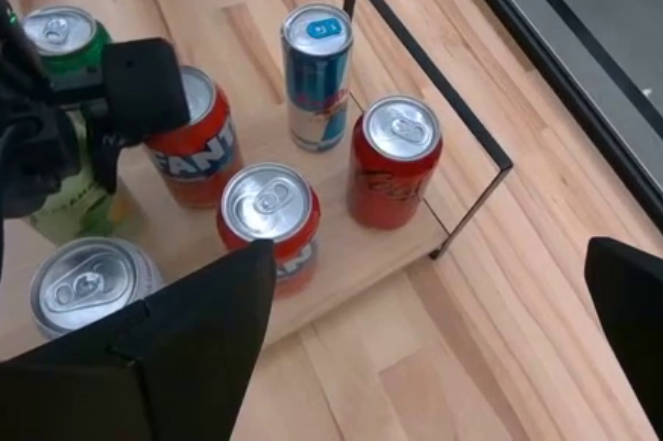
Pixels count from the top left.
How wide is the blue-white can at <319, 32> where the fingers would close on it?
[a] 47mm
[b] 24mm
a
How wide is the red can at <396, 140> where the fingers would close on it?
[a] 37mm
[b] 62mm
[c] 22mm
b
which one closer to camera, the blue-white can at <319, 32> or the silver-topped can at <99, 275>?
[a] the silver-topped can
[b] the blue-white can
a
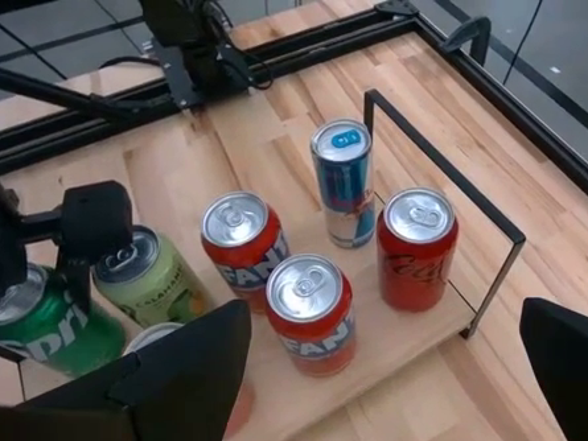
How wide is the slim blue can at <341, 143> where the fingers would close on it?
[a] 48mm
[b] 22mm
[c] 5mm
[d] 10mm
a
